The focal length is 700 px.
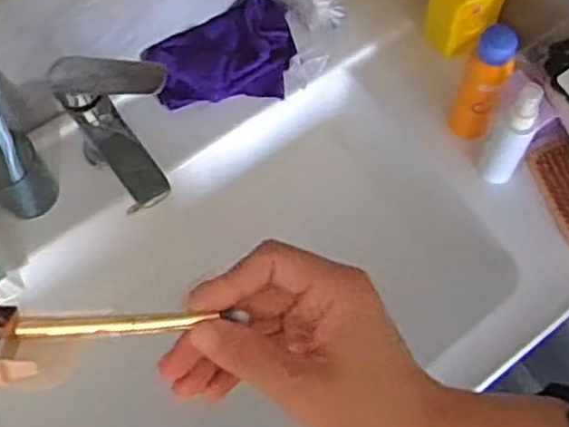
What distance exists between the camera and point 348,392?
310 millimetres

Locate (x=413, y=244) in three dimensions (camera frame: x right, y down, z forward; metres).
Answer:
(0.150, 0.035, 0.811)

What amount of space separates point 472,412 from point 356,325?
3.05 inches

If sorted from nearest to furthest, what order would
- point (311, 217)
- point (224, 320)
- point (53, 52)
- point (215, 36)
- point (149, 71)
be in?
point (224, 320), point (149, 71), point (53, 52), point (215, 36), point (311, 217)

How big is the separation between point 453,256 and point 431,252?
0.029 meters

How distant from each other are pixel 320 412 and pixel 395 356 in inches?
1.68

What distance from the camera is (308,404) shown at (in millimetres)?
308

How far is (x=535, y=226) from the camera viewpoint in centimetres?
72.0

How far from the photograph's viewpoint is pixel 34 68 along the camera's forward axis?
0.696 meters

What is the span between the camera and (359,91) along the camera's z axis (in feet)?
2.602

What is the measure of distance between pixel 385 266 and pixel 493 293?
14.2 cm

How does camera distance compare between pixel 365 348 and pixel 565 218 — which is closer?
pixel 365 348

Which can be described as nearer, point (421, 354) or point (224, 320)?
point (224, 320)

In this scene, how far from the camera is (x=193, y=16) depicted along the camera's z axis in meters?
0.772

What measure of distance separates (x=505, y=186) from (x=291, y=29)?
29.7 centimetres

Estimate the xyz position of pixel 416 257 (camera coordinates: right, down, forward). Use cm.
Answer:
(15.3, 5.0, 81.2)

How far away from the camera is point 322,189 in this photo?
0.863 meters

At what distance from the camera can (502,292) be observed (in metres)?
0.736

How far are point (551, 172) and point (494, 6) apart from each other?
189 mm

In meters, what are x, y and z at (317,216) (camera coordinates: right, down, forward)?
(0.042, 0.002, 0.872)

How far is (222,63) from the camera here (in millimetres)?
757

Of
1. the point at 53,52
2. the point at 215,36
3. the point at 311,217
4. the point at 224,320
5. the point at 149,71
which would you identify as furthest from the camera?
the point at 311,217
